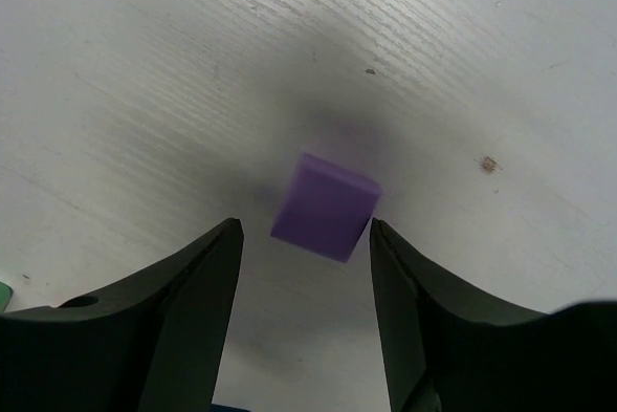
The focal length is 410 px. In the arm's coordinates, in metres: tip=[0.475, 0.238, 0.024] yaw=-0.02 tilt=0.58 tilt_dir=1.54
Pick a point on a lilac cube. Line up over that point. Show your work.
Lilac cube: pixel (326, 213)
Where the gripper would land: (305, 229)
Gap right in the image: about 0.008 m
Gap up in the image: about 0.010 m
Image right, in the arm's axes = (cos(yaw), sin(yaw)) = (cos(-0.02), sin(-0.02)) = (1.000, -0.020)
Image up, in the arm's axes = (-sin(yaw), cos(yaw)) = (0.020, 1.000)
Move = gap right * image right + gap up * image up = 0.008 * (1.000, -0.020) + 0.010 * (0.020, 1.000) = (0.008, 0.010) m
New position = tip + move = (0.475, 0.238) + (0.008, 0.010) = (0.483, 0.248) m
Distance to move = sqrt(0.008^2 + 0.010^2) = 0.013 m
Lined up to begin with (within 0.02 m)? 0.013 < 0.02, so yes
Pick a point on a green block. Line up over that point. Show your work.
Green block: pixel (0, 293)
Where the gripper would land: (305, 229)
Gap right in the image: about -0.122 m
Gap up in the image: about -0.030 m
Image right, in the arm's axes = (cos(yaw), sin(yaw)) = (cos(-0.02), sin(-0.02)) = (1.000, -0.020)
Image up, in the arm's axes = (-sin(yaw), cos(yaw)) = (0.020, 1.000)
Move = gap right * image right + gap up * image up = -0.122 * (1.000, -0.020) + (-0.030) * (0.020, 1.000) = (-0.123, -0.028) m
New position = tip + move = (0.475, 0.238) + (-0.123, -0.028) = (0.352, 0.210) m
Distance to move = sqrt((-0.123)^2 + (-0.028)^2) = 0.126 m
Lined up to begin with (within 0.02 m)? 0.126 >= 0.02, so no
